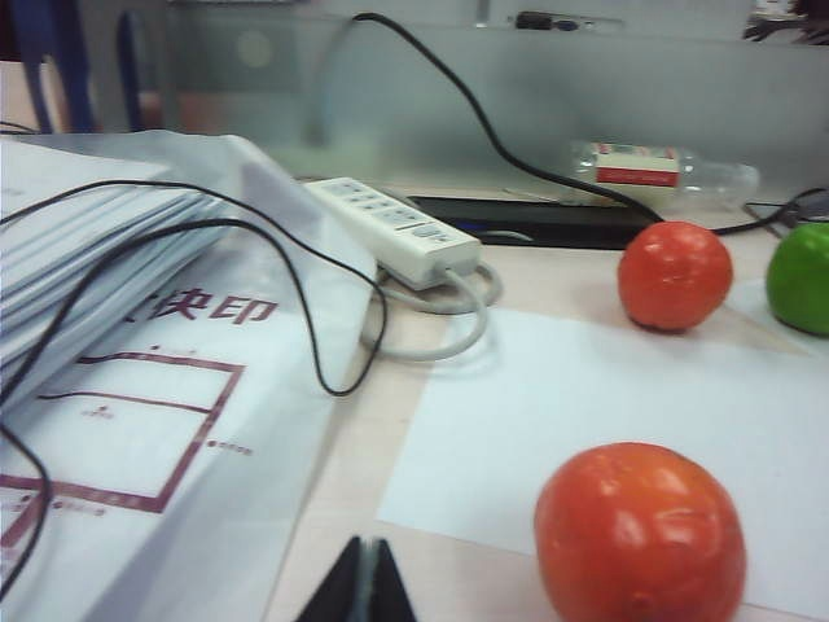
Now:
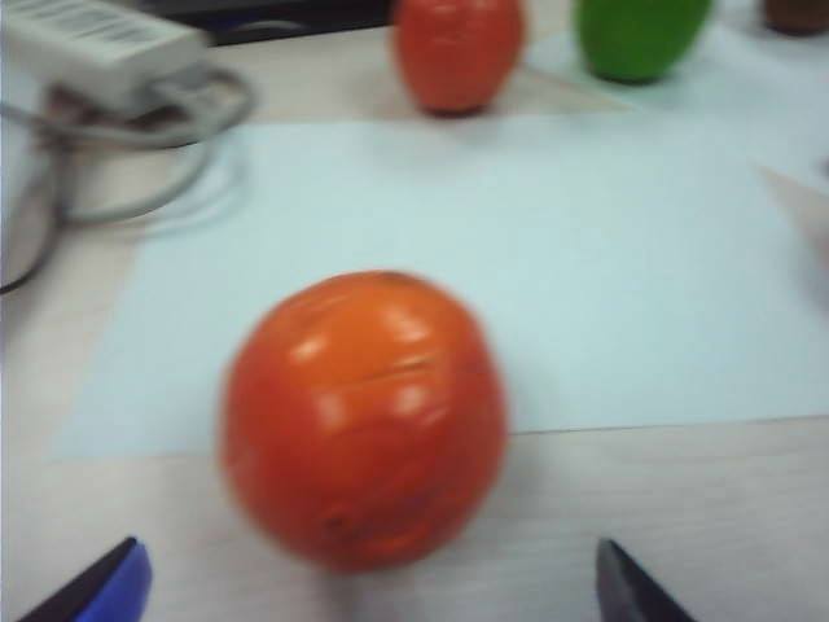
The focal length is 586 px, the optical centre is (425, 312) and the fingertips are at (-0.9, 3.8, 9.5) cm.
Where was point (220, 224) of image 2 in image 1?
[483, 378]
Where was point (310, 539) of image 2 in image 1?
[622, 613]
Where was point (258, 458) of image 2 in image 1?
[580, 551]
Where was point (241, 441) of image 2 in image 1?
[566, 537]
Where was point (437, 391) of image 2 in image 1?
[711, 536]
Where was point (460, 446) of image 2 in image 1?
[724, 579]
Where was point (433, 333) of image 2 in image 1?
[707, 496]
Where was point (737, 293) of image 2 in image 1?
out of view
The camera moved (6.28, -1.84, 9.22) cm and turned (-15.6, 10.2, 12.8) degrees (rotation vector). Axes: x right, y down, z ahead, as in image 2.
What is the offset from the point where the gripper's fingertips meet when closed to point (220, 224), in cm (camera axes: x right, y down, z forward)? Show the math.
In image 1: (483, 378)
Lens distortion: small
Corrected for the turn = (483, 378) rotated by (15.6, -10.2, -12.8) degrees = (374, 215)
Disparity in x = 374 - 220 = 154 px
Pixels from centre = 374 - 425 = -51 px
Depth = (focal length × move right - pixels from centre × move ahead) / disparity = (586 × 6.28 - (-51) × 9.22) / 154 = (3680.08 - (-470.22)) / 154 = 4150.3 / 154 = 27.0 cm
Right of the camera = (x - centre x) × depth / focal length = (220 - 425) × 27.0 / 586 = -9.4 cm
Down from the camera = (y - centre y) × depth / focal length = (224 - 312) × 27.0 / 586 = -4.1 cm
From the fingertips = (right, down, depth) - fingertips = (-9.4, -4.1, 27.0) - (-0.9, 3.8, 9.5) = (-8.5, -7.9, 17.5) cm
Would closing now pinch that exact spot? no
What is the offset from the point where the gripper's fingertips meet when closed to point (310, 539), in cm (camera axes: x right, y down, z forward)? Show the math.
In image 1: (622, 613)
Lens distortion: small
Corrected for the turn = (622, 613) rotated by (15.6, -10.2, -12.8) degrees = (537, 392)
Disparity in x = 537 - 310 = 227 px
Pixels from centre = 537 - 425 = 112 px
Depth = (focal length × move right - pixels from centre × move ahead) / disparity = (586 × 6.28 - 112 × 9.22) / 227 = (3680.08 - 1032.64) / 227 = 2647.44 / 227 = 11.7 cm
Right of the camera = (x - centre x) × depth / focal length = (310 - 425) × 11.7 / 586 = -2.3 cm
Down from the camera = (y - centre y) × depth / focal length = (539 - 312) × 11.7 / 586 = 4.5 cm
From the fingertips = (right, down, depth) - fingertips = (-2.3, 4.5, 11.7) - (-0.9, 3.8, 9.5) = (-1.4, 0.7, 2.2) cm
Would closing now pinch that exact spot? no
